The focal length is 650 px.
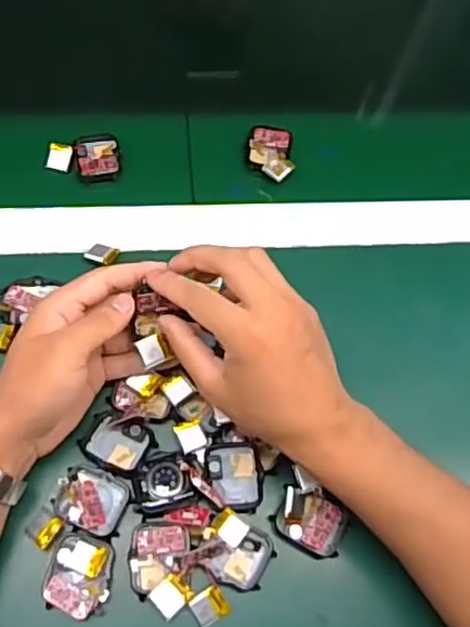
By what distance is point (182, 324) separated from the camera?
0.405 metres

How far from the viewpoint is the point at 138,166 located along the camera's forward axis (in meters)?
0.532

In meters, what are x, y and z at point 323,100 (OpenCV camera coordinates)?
(0.140, -0.342, 1.041)

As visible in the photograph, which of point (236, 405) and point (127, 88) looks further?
point (127, 88)

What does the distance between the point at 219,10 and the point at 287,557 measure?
3.305 feet

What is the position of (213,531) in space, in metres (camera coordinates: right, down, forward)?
(-0.014, 0.137, 0.410)

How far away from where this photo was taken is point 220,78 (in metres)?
1.114

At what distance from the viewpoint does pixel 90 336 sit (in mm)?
381

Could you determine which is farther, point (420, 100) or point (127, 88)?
point (127, 88)

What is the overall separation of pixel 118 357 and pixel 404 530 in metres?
0.207

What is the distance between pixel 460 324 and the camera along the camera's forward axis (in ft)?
1.681

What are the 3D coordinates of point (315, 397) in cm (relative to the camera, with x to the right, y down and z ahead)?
(4.6, 4.9, 37.8)

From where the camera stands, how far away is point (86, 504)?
412mm

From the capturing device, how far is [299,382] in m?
0.372

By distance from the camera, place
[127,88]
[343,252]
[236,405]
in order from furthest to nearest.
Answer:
[127,88] > [343,252] > [236,405]

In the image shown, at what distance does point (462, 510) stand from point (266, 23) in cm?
85.0

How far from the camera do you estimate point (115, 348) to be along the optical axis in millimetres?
432

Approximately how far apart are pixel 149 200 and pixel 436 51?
544 millimetres

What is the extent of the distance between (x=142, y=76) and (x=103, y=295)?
31.20 inches

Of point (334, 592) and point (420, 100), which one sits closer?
point (334, 592)

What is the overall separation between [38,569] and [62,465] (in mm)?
64

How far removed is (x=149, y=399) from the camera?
0.441 metres

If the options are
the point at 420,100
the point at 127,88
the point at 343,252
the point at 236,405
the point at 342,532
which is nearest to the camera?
the point at 236,405
